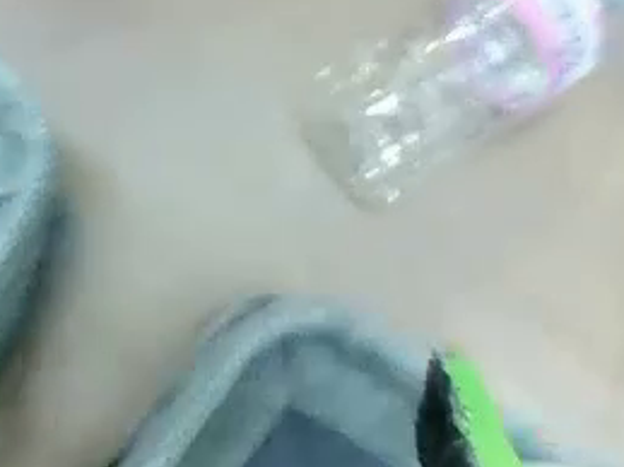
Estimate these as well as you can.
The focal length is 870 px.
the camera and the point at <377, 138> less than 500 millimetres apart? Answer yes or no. yes
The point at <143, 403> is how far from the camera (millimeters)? about 321 millimetres
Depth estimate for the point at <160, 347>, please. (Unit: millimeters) about 325 millimetres
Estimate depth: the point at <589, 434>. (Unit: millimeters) about 360 millimetres
